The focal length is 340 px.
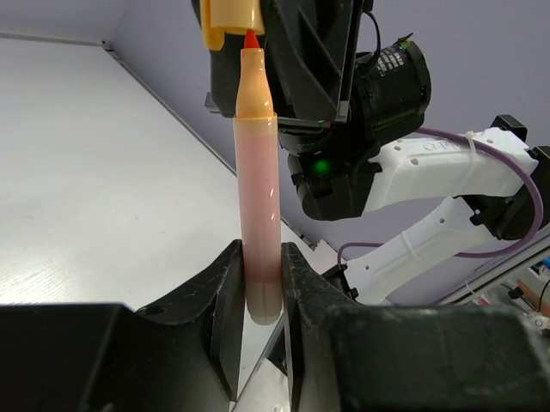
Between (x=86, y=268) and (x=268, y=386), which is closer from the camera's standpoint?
(x=86, y=268)

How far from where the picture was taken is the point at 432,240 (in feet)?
1.423

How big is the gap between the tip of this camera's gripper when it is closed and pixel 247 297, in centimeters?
5.3

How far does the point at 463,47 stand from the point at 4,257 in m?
0.766

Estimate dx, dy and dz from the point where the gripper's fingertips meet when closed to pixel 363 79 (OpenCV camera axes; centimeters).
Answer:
(6.9, -11.3, 9.7)

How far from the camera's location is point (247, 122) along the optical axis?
10.4cm

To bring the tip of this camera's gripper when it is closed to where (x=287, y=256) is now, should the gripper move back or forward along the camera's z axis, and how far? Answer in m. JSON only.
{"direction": "back", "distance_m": 0.030}

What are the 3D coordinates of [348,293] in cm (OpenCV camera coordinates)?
(10.2, 11.9, 48.4)

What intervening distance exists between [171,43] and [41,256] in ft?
1.980

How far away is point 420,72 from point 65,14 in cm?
76.9

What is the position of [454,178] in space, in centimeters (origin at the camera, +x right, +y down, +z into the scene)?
(17.8, -3.2, 33.7)

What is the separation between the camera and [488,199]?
39.4 centimetres

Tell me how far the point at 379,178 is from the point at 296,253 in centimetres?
20.7

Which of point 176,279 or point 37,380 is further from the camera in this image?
point 176,279

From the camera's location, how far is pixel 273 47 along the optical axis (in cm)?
11.9

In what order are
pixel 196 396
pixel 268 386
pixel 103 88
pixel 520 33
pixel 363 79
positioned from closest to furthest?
1. pixel 196 396
2. pixel 363 79
3. pixel 268 386
4. pixel 520 33
5. pixel 103 88

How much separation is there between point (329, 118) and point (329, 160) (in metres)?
0.128

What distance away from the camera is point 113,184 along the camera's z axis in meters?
0.532

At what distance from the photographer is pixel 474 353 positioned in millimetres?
31

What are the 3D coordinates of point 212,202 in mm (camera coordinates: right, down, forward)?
(-128, -17, 666)

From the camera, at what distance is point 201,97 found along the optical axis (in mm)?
813

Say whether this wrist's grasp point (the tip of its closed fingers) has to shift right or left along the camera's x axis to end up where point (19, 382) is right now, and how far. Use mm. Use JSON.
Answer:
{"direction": "left", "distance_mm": 17}

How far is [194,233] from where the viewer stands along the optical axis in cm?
57.5

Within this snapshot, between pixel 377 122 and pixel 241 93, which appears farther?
pixel 377 122

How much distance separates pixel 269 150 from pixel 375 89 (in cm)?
17.4

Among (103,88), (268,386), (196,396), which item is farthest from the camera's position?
(103,88)

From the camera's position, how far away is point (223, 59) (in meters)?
0.132
